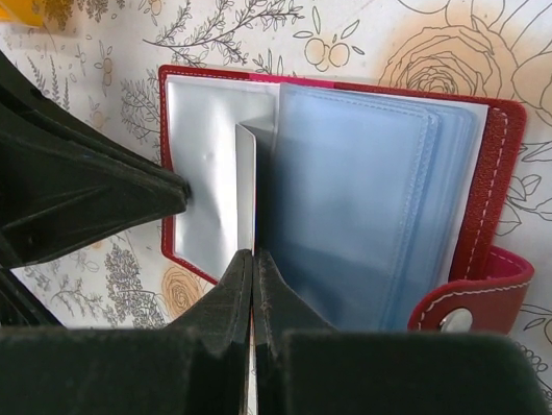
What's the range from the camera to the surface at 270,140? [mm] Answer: 169 mm
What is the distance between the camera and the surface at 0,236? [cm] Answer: 16.9 cm
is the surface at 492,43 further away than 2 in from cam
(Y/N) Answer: Y
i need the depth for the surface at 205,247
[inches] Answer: 8.1 in
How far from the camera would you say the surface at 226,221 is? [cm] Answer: 19.4 cm
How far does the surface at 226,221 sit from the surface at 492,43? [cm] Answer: 12.6 cm
